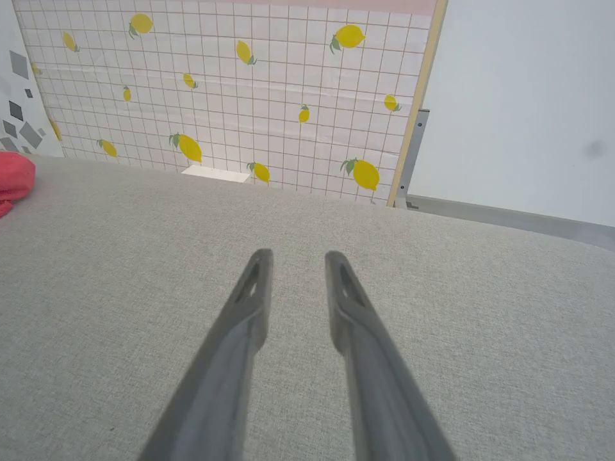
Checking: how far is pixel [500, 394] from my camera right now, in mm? 237
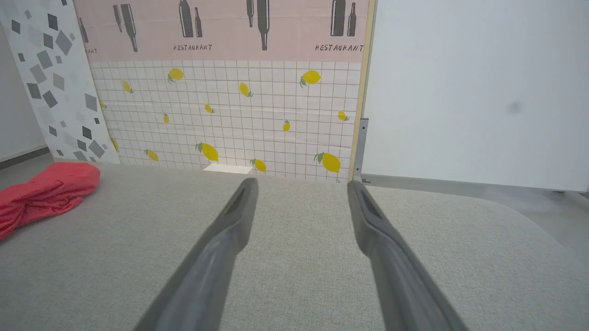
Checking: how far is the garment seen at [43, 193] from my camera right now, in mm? 354
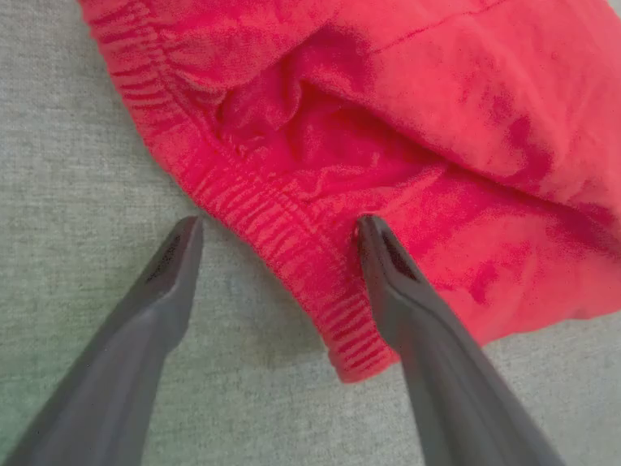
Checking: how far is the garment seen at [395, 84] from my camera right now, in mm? 121
